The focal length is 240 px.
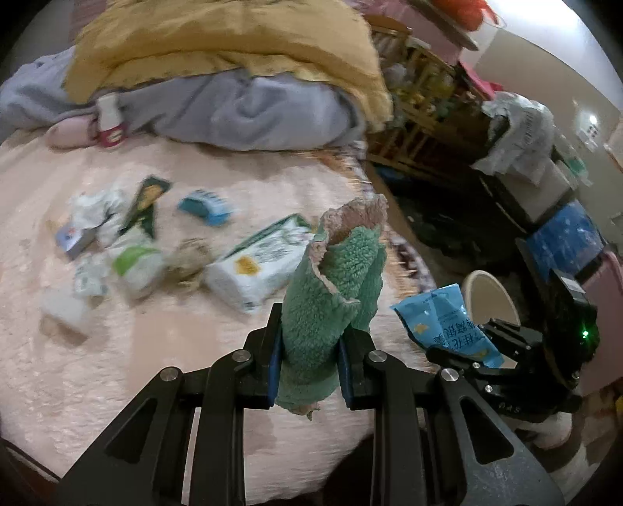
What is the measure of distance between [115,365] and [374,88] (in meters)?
0.553

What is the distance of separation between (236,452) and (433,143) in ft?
4.390

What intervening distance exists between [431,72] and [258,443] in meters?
1.203

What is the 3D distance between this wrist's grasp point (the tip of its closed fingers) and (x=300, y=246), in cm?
14.3

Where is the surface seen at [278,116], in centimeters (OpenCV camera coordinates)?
(-4.2, -19.7, 30.0)

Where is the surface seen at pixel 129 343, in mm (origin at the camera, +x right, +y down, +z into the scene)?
(-174, 86, 174)

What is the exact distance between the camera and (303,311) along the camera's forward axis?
90 millimetres

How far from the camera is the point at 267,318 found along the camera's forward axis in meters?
0.234

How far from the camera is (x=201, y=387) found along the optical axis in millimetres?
67

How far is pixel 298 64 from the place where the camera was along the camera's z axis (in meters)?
0.286

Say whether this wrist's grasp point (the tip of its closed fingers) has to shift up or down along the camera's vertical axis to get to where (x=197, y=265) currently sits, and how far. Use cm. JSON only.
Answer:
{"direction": "up", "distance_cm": 2.4}

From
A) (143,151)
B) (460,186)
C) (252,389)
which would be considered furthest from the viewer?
(460,186)

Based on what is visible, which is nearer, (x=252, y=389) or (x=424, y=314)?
(x=252, y=389)

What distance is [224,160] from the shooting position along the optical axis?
13.98 inches

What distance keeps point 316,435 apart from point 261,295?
14.8cm

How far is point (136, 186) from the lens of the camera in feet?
0.911

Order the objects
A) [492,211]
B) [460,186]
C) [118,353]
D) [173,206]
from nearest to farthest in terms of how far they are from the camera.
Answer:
1. [118,353]
2. [173,206]
3. [492,211]
4. [460,186]

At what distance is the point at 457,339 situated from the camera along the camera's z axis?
176 millimetres

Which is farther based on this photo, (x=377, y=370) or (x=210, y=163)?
(x=210, y=163)

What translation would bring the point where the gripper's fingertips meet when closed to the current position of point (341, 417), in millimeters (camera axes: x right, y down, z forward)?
(32, 118, 57)

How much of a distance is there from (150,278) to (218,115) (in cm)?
24.2

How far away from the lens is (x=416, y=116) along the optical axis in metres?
0.880

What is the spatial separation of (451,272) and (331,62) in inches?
47.50

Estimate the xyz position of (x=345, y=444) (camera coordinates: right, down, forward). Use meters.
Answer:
(0.036, 0.179, 0.174)

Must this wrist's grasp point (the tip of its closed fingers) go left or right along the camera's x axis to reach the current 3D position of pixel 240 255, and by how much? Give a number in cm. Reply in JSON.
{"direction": "left", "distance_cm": 6.9}

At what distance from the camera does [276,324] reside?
3.89 inches

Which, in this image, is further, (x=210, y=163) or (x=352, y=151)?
(x=352, y=151)
